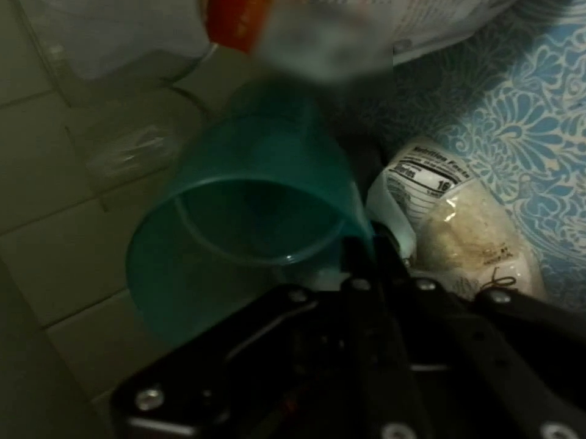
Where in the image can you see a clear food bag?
[469, 244]

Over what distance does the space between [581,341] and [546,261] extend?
0.15 metres

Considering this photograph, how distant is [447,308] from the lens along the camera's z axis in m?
0.12

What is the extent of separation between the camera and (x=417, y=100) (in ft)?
0.87

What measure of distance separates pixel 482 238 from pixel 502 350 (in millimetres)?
154

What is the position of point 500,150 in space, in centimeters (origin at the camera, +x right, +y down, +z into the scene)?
(10.5, -3.5, 23.0)

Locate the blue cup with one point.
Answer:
[256,146]

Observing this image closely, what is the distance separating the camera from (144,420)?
0.259ft

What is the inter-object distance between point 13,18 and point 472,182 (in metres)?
0.30

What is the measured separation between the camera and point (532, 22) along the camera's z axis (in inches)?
7.48

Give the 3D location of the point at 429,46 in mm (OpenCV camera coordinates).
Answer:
(55, -70, 184)

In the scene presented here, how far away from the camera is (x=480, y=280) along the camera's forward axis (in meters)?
0.24

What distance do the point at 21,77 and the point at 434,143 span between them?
0.892ft

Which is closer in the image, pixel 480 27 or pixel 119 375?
pixel 480 27

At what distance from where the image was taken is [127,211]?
1.152ft

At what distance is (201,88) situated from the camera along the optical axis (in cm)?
34.2

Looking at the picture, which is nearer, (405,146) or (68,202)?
(405,146)

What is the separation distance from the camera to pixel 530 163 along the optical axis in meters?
0.22

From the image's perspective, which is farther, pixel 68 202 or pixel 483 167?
pixel 68 202
